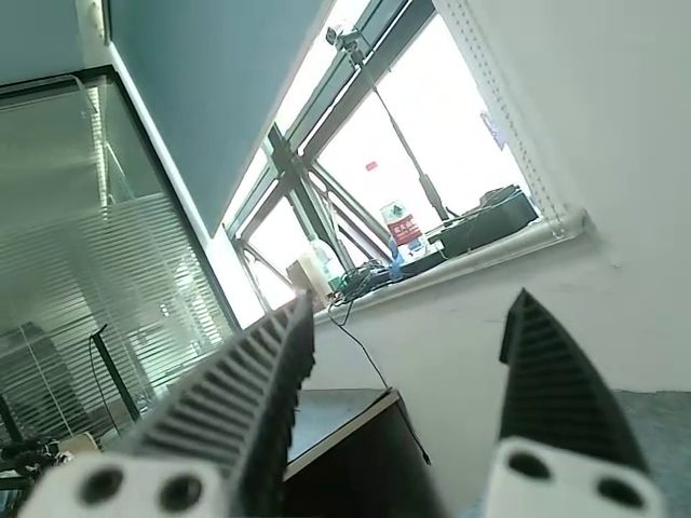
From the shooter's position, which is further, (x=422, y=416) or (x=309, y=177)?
(x=309, y=177)

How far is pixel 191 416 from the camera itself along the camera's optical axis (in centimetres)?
9.5

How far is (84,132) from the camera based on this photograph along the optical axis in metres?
2.107

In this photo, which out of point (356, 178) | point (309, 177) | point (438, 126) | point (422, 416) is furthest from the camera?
point (309, 177)

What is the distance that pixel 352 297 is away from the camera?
3.910 feet

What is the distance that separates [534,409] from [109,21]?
2.251m

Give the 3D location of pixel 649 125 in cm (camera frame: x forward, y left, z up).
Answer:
(52.8, -33.1, 14.4)

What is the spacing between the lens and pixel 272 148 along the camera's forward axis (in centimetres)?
141.1

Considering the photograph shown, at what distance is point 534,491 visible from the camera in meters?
0.072

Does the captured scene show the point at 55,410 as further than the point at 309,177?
Yes

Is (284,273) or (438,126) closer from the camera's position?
(438,126)

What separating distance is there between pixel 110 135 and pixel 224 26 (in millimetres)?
1232

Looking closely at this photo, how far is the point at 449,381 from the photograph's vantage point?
0.919 m

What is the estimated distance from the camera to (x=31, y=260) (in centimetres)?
201.1

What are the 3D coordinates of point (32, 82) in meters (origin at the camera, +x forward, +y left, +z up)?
(2.059, 1.311, 0.746)

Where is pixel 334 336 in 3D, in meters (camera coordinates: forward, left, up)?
(1.262, 0.023, -0.200)

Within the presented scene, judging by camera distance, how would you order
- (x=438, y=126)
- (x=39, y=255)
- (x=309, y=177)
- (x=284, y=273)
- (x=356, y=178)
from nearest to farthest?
(x=438, y=126)
(x=356, y=178)
(x=309, y=177)
(x=284, y=273)
(x=39, y=255)

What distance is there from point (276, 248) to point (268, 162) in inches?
12.45

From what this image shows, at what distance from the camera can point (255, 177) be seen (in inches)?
61.16

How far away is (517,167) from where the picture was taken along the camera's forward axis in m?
0.668

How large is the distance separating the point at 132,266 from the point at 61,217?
0.371 meters

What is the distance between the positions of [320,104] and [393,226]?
350mm

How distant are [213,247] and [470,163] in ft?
4.463
